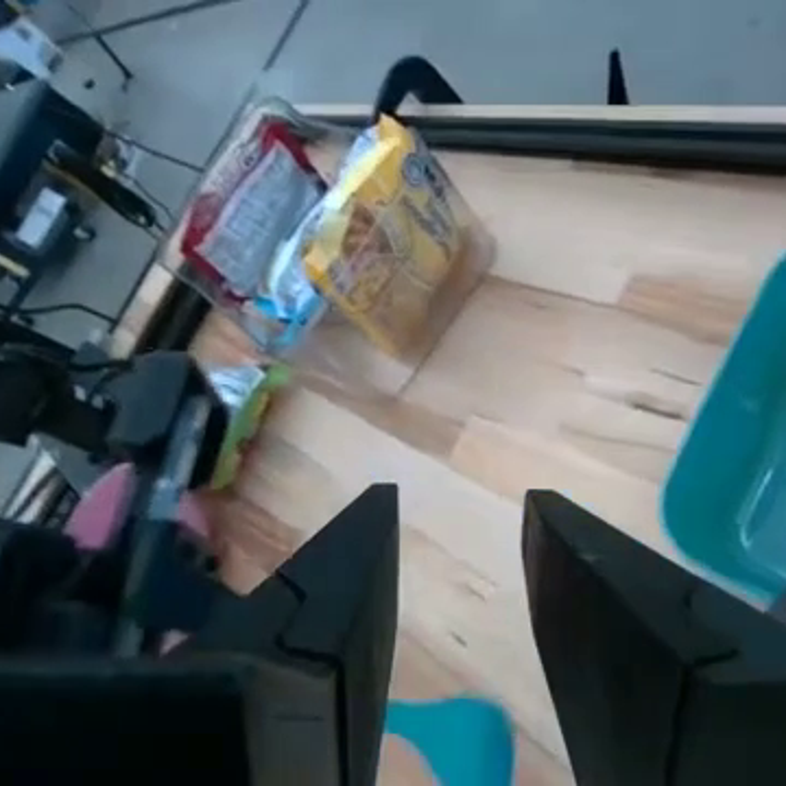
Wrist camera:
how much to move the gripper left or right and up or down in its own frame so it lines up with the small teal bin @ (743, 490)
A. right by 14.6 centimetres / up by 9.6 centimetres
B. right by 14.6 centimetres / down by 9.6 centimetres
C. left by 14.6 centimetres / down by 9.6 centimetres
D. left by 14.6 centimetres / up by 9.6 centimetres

B.

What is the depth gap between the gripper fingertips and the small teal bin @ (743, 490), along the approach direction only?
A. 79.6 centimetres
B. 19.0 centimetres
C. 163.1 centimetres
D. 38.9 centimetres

B.

